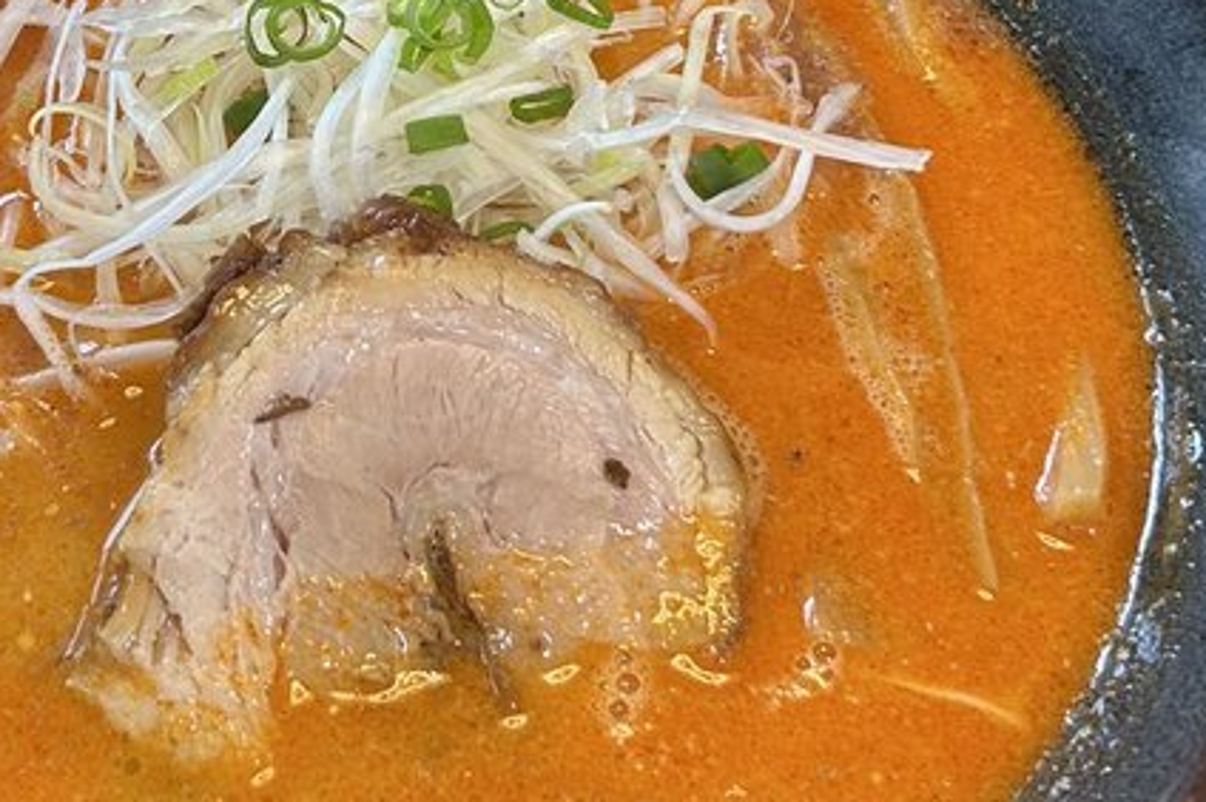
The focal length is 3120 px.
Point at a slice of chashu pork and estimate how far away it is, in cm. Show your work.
Position in the image: (402, 490)
Endpoints: (103, 573), (709, 408)
Size in pixels = √((709 − 103)² + (573 − 408)²) = 628 px
Physical size ≈ 7.0 cm
Distance from the camera = focal length × physical size ÷ size in pixels = 3120 × 7.0 ÷ 628 = 34.8 cm
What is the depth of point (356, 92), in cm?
37.6
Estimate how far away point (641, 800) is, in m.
0.33
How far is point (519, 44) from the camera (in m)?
0.38
